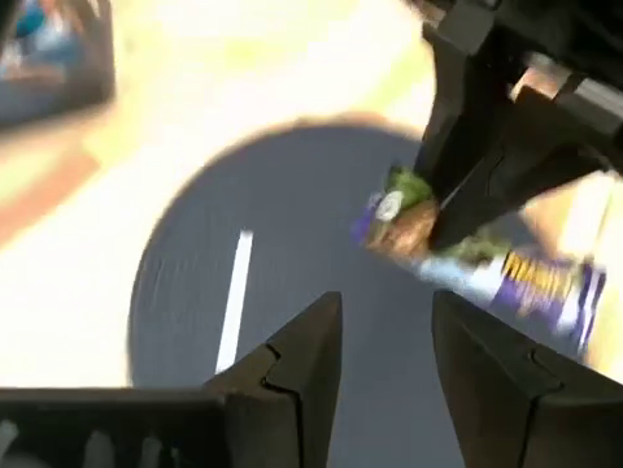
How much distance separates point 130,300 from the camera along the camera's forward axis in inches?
11.55

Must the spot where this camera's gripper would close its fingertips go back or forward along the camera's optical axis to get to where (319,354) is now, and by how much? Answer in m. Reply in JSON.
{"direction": "back", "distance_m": 0.037}

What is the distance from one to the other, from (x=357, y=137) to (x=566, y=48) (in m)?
0.28

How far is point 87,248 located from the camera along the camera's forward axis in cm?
30.4

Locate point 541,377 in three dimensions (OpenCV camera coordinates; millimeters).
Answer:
(34, 21, 59)

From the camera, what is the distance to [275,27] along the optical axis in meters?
0.44

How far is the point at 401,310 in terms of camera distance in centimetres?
33.0

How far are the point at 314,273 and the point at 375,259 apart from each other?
5.4 centimetres

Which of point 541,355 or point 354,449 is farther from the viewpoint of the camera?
point 354,449

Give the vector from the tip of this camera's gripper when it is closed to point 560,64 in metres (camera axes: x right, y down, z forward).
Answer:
(0.062, -0.077, 0.025)

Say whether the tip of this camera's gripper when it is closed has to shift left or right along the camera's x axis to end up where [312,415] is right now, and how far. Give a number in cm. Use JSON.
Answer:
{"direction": "left", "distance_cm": 2.1}

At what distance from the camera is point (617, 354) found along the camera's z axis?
357mm

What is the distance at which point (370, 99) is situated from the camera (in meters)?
0.43

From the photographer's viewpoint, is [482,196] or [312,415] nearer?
[312,415]

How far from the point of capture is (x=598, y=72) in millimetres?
126

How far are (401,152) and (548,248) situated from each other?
0.567 ft

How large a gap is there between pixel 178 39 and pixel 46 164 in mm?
168

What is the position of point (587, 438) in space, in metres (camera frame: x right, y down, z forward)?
(0.032, 0.024, 0.045)

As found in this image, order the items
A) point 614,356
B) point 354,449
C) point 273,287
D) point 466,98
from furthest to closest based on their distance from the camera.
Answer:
point 614,356 > point 273,287 > point 354,449 > point 466,98

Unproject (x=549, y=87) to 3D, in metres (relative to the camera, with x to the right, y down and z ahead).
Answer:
(0.086, -0.053, 0.144)

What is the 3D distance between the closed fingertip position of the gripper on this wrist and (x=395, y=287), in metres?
0.24

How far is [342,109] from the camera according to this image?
41.1 centimetres

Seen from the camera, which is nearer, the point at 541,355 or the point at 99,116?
the point at 541,355

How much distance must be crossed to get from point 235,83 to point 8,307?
9.80 inches

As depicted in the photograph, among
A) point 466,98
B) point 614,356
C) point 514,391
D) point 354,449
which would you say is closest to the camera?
point 514,391

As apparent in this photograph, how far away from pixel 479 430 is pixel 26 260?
0.31 metres

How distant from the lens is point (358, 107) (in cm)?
41.8
